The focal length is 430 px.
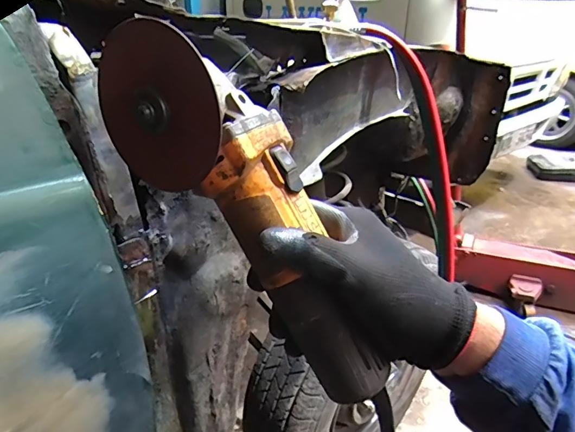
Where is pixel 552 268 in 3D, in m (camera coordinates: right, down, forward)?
(1.022, 0.202, 1.657)

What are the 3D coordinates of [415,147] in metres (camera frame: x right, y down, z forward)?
(0.276, -0.148, 0.928)

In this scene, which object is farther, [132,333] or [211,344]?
[211,344]

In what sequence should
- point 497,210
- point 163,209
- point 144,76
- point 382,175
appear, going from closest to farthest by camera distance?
point 144,76
point 163,209
point 382,175
point 497,210

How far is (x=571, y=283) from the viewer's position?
1.638 metres

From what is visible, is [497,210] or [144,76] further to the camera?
[497,210]

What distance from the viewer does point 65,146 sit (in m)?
0.241

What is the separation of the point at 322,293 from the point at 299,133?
1.047 ft

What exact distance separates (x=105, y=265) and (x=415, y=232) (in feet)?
3.650

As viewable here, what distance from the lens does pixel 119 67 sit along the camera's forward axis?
10.75 inches

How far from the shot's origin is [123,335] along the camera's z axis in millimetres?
282

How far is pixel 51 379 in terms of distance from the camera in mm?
252

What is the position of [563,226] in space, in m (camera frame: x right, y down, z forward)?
(1.556, 0.060, 2.424)

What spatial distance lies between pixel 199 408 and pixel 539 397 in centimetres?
33.6

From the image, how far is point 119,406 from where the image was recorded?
296 mm

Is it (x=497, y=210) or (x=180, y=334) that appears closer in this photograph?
(x=180, y=334)

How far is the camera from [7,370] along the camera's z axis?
9.17 inches

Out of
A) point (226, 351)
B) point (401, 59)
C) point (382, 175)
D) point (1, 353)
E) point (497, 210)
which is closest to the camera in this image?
point (1, 353)

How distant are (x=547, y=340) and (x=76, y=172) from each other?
1.076ft

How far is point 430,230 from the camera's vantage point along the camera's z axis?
1.245 metres

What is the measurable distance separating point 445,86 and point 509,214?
1.992 meters

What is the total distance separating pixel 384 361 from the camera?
0.309 m

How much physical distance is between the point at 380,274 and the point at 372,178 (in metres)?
0.962
